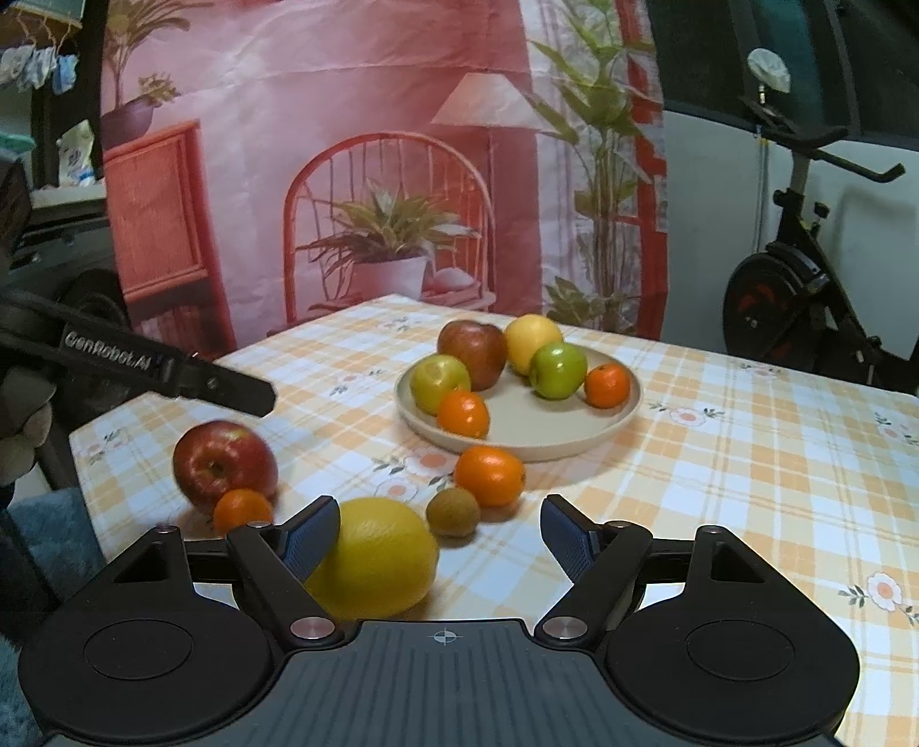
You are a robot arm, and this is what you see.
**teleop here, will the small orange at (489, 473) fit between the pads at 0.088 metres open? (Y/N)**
Y

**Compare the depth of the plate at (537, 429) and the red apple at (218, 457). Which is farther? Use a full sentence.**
Of the pair the plate at (537, 429) and the red apple at (218, 457), the one farther out is the plate.

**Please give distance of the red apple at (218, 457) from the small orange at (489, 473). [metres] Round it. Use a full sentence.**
The straight-line distance between the red apple at (218, 457) and the small orange at (489, 473) is 0.16 metres.

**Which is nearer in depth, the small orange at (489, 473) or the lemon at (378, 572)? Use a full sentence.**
Of the two, the small orange at (489, 473) and the lemon at (378, 572), the one nearest the camera is the lemon.

